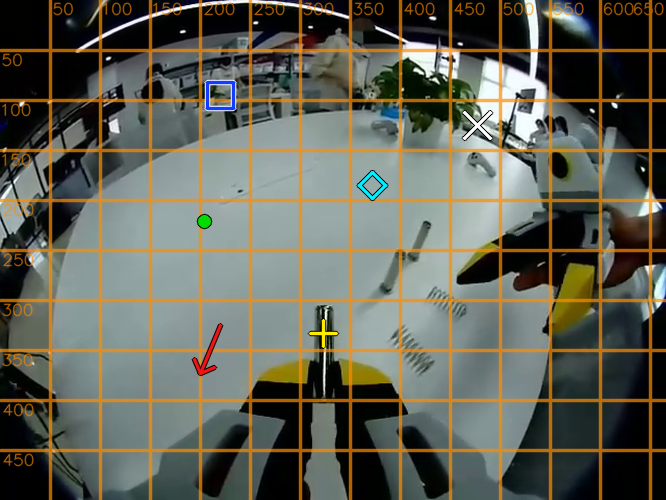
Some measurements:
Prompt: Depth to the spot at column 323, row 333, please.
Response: 126 millimeters.

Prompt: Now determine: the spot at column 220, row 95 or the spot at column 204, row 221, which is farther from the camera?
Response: The spot at column 220, row 95.

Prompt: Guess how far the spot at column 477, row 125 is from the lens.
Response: 2356 millimeters.

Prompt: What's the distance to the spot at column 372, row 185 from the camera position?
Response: 416 millimeters.

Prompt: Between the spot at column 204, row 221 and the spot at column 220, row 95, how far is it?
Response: 3297 millimeters.

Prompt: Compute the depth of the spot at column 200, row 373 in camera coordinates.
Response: 166 millimeters.

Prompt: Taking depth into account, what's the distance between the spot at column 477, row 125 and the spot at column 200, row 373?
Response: 3954 millimeters.

